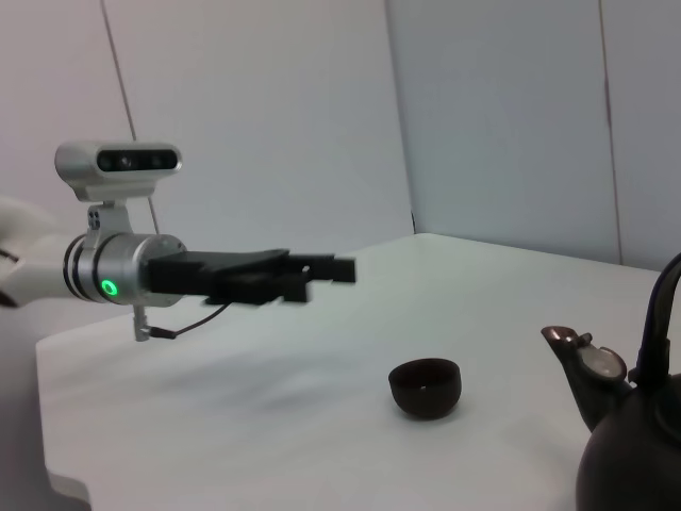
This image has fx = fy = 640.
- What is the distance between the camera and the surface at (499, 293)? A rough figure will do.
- Approximately 698 millimetres.
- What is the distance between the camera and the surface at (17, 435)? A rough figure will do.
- Approximately 801 millimetres.
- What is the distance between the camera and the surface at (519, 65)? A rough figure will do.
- Approximately 784 millimetres.
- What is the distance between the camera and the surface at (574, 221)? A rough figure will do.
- Approximately 776 millimetres.
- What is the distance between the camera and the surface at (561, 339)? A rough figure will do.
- Approximately 311 millimetres.
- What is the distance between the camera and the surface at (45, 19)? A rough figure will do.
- Approximately 771 millimetres.
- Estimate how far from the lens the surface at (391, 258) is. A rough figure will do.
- Looks like 931 millimetres.
